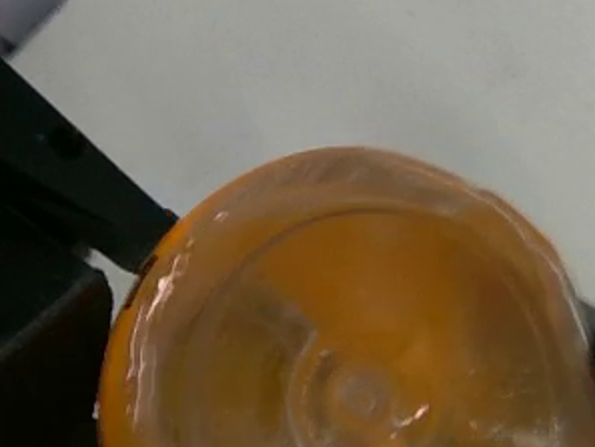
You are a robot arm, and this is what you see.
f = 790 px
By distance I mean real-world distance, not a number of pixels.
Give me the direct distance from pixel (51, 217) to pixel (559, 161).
approximately 34.9 cm

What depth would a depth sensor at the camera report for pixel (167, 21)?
approximately 68.3 cm

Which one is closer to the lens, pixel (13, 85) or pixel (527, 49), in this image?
pixel (13, 85)

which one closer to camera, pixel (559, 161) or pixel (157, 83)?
pixel (559, 161)

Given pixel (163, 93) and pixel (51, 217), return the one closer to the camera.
pixel (51, 217)

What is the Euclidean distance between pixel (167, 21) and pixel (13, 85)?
approximately 52.0 cm

